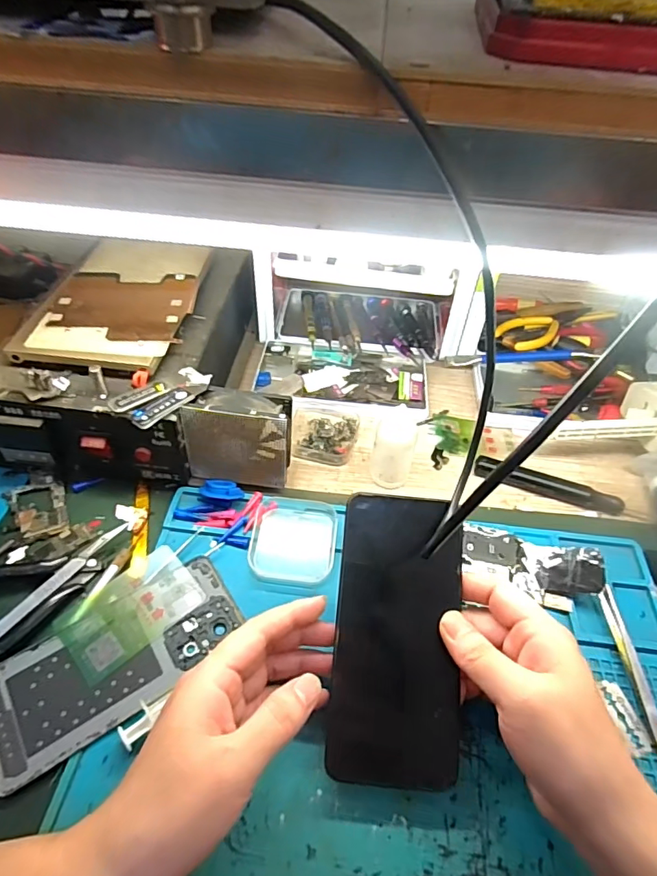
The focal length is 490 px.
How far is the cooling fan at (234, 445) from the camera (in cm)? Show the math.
Opposite edges: (180, 430), (291, 430)
Actual span ~ 8.9 cm
Span in pixels = 291 - 180 = 111 px
Distance = focal length * actual span / span in pixels = 490 * 8.9 / 111 = 39.3 cm
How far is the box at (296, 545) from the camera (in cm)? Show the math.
Opposite edges: (248, 548), (335, 548)
Actual span ~ 6.8 cm
Span in pixels = 335 - 248 = 87 px
Distance = focal length * actual span / span in pixels = 490 * 6.8 / 87 = 38.3 cm
